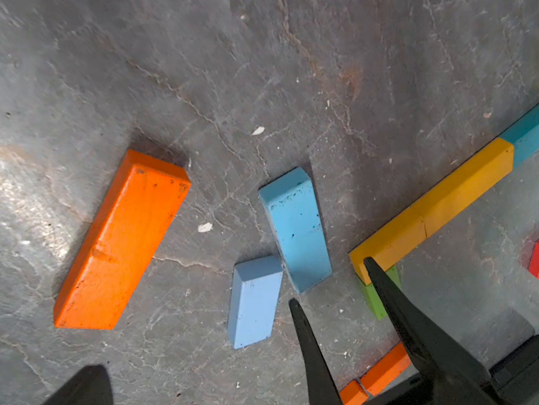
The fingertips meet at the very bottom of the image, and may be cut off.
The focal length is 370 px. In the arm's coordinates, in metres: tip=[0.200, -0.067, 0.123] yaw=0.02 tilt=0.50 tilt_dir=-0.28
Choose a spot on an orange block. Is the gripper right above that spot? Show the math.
Orange block: at (149, 185)
Going straight down, the gripper lands at: (167, 179)
Error right in the picture ≈ -0.007 m
Error up in the picture ≈ 0.000 m
Picture right, in the arm's axes = (cos(yaw), sin(yaw)) = (cos(0.02), sin(0.02)) = (1.000, 0.020)
Picture up, in the arm's axes = (-sin(yaw), cos(yaw)) = (-0.020, 1.000)
Move = error right × picture right + error up × picture up = -0.007 × (1.000, 0.020) + 0.000 × (-0.020, 1.000) = (-0.007, 0.000) m
Goal = tip + move = (0.200, -0.067) + (-0.007, 0.000) = (0.193, -0.067) m
Length of the move = √((-0.007)² + 0.000²) = 0.007 m
Lined up (within 0.02 m)? 0.007 < 0.02, so yes
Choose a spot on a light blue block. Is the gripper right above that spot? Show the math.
Light blue block: at (287, 197)
Going straight down, the gripper lands at: (167, 179)
Error right in the picture ≈ 0.062 m
Error up in the picture ≈ -0.030 m
Picture right, in the arm's axes = (cos(yaw), sin(yaw)) = (cos(0.02), sin(0.02)) = (1.000, 0.020)
Picture up, in the arm's axes = (-sin(yaw), cos(yaw)) = (-0.020, 1.000)
Move = error right × picture right + error up × picture up = 0.062 × (1.000, 0.020) + (-0.030) × (-0.020, 1.000) = (0.063, -0.029) m
Goal = tip + move = (0.200, -0.067) + (0.063, -0.029) = (0.263, -0.096) m
Length of the move = √(0.063² + (-0.029)²) = 0.069 m
Lined up (within 0.02 m)? 0.069 ≥ 0.02, so no
